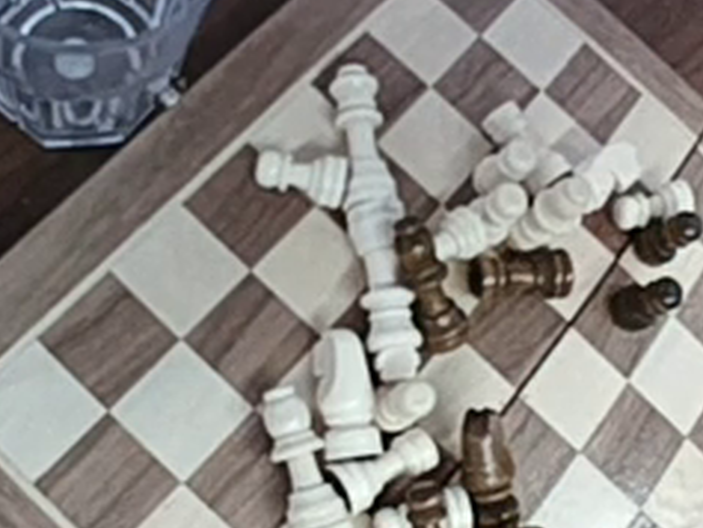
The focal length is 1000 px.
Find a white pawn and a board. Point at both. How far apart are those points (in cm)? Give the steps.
White pawn: at (318, 176), depth ≈ 30.5 cm
Board: at (69, 410), depth ≈ 27.8 cm
Offset across the image ≈ 9.9 cm
Depth offset = 30.5 - 27.8 = 2.7 cm
Distance = √(offset across the image² + depth offset²) = √(9.9² + 2.7²) = 10.3 cm
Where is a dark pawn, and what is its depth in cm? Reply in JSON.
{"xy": [636, 307], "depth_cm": 30.5}
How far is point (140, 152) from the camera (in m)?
0.31
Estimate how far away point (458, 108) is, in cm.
33.8
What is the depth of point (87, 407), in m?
0.28
